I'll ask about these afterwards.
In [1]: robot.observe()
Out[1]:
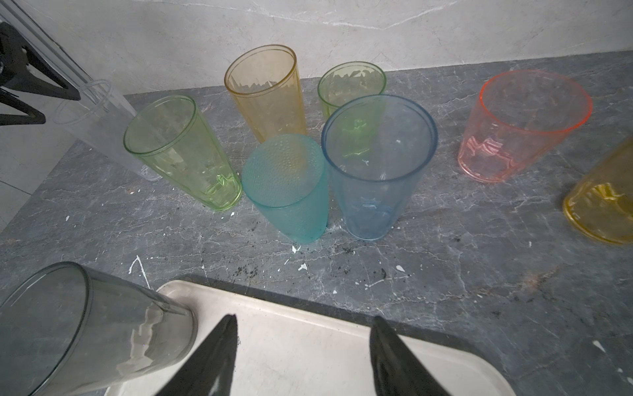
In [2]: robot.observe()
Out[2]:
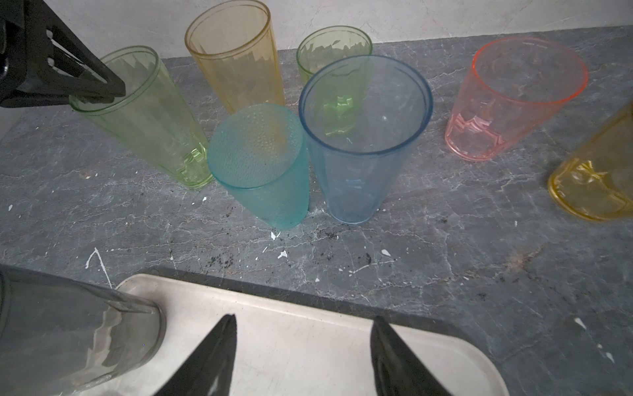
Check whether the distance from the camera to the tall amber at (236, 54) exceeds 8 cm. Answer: Yes.
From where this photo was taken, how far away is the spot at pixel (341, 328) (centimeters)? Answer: 20.8 cm.
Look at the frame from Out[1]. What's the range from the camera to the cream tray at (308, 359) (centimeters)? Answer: 22.3 cm.
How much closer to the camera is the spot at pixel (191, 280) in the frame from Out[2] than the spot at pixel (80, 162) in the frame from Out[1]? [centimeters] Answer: 22.5 cm.
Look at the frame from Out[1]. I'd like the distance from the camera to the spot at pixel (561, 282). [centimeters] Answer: 21.3 cm.
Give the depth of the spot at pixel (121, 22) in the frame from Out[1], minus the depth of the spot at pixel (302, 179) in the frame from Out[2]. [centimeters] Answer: 26.8 cm.
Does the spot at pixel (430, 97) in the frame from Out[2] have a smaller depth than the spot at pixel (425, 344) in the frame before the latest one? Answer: Yes.
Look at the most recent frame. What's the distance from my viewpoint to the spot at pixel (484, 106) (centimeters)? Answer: 20.1 cm.
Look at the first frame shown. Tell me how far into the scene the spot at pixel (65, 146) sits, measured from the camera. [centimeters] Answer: 57.4 cm.
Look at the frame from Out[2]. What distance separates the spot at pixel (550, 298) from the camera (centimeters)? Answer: 19.7 cm.
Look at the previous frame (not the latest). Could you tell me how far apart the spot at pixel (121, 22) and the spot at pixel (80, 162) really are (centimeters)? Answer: 28.8 cm.
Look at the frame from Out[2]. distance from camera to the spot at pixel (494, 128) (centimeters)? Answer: 21.2 cm.
